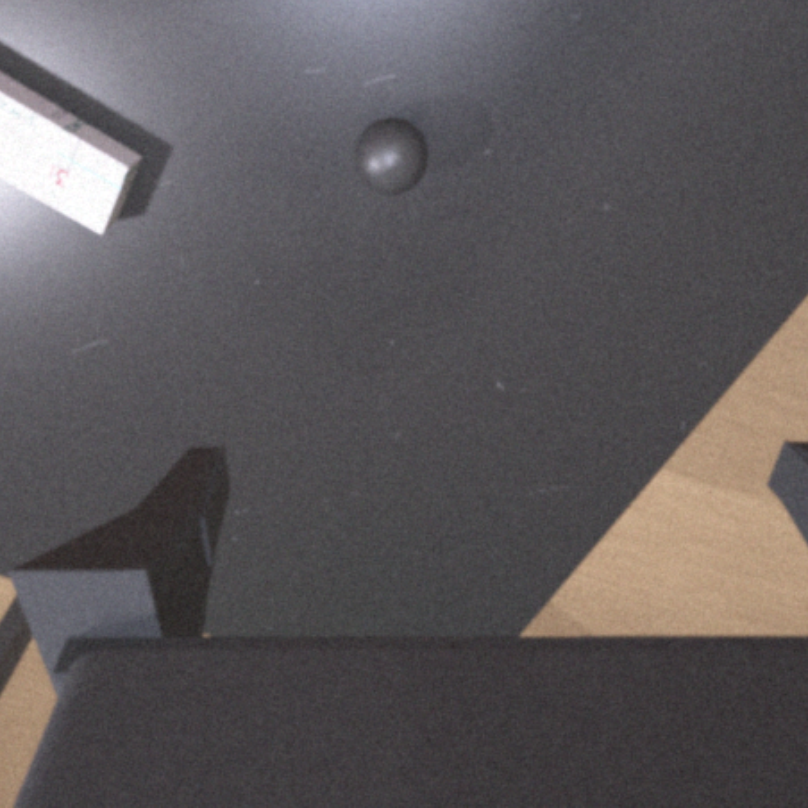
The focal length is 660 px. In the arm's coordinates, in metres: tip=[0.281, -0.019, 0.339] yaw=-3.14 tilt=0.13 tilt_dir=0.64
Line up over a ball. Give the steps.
Ball: pixel (390, 156)
Spot straight below the gripper: (457, 90)
Offset right in the picture: about -0.035 m
Offset up in the picture: about -0.026 m
Picture right, in the arm's axes = (cos(yaw), sin(yaw)) = (cos(-3.14), sin(-3.14)) = (-1.000, -0.002)
Picture up, in the arm's axes = (-sin(yaw), cos(yaw)) = (0.002, -1.000)
Move = offset right * picture right + offset up * picture up = -0.035 * (-1.000, -0.002) + (-0.026) * (0.002, -1.000) = (0.035, 0.026) m
Target = tip + move = (0.281, -0.019) + (0.035, 0.026) = (0.316, 0.007) m
Length of the move = sqrt(0.035^2 + 0.026^2) = 0.044 m
Lined up to begin with (within 0.02 m)? 0.044 >= 0.02, so no
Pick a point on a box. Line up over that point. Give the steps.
Box: pixel (27, 140)
Spot straight below the gripper: (457, 90)
Offset right in the picture: about -0.258 m
Offset up in the picture: about -0.026 m
Picture right, in the arm's axes = (cos(yaw), sin(yaw)) = (cos(-3.14), sin(-3.14)) = (-1.000, -0.002)
Picture up, in the arm's axes = (-sin(yaw), cos(yaw)) = (0.002, -1.000)
Move = offset right * picture right + offset up * picture up = -0.258 * (-1.000, -0.002) + (-0.026) * (0.002, -1.000) = (0.258, 0.027) m
Target = tip + move = (0.281, -0.019) + (0.258, 0.027) = (0.539, 0.008) m
Length of the move = sqrt(0.258^2 + 0.027^2) = 0.259 m
Lined up to begin with (within 0.02 m)? 0.259 >= 0.02, so no
